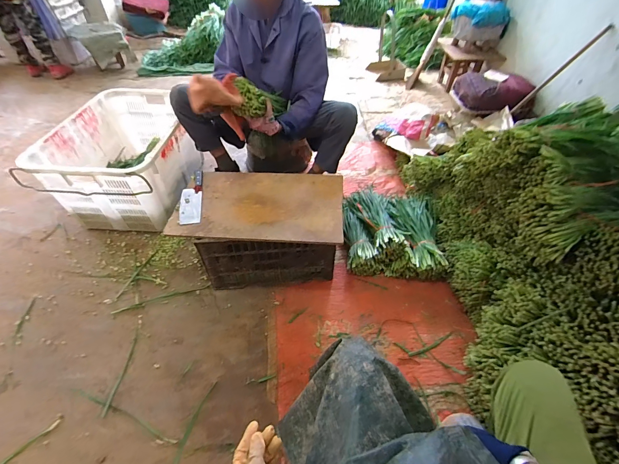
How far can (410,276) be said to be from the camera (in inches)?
46.13

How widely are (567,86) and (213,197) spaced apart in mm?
1913

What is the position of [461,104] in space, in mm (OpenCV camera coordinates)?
(970, -809, 1908)

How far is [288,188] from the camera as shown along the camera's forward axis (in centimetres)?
108.6

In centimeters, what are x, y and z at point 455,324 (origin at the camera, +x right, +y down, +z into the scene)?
(52.7, 33.5, 108.2)

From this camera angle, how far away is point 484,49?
81.98 inches

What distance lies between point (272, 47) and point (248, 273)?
89.4 centimetres

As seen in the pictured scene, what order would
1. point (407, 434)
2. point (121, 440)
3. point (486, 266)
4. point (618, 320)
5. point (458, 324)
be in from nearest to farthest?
point (407, 434) → point (618, 320) → point (121, 440) → point (486, 266) → point (458, 324)

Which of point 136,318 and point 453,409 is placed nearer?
point 453,409

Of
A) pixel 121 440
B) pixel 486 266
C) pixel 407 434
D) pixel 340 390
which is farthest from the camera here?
pixel 486 266

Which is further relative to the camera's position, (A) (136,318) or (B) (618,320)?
(A) (136,318)

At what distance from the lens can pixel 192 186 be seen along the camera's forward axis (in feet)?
3.58

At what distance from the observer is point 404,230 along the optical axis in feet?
3.97

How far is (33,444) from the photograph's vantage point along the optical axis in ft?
2.68

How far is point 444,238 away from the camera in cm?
118.0

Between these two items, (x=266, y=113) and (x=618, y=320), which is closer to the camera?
(x=618, y=320)

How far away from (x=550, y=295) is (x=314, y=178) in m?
0.81

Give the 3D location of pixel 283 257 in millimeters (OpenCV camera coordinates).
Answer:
(-93, 91, 1070)

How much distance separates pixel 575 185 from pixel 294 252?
33.87 inches

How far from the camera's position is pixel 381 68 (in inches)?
96.91

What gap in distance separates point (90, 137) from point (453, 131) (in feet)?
6.28

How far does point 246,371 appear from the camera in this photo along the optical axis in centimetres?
94.8

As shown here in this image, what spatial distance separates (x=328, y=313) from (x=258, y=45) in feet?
3.52
